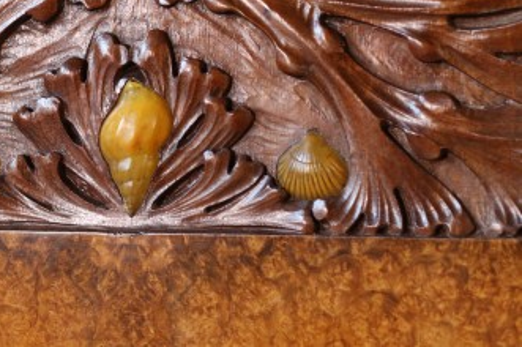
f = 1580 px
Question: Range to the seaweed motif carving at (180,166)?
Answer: about 62.7 centimeters

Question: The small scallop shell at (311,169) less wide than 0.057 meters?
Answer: yes

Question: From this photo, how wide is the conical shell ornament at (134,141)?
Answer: about 2.6 centimeters

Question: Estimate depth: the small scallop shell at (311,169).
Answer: about 61.2 centimeters

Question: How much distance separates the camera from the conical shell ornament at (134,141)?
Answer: about 62.1 centimeters

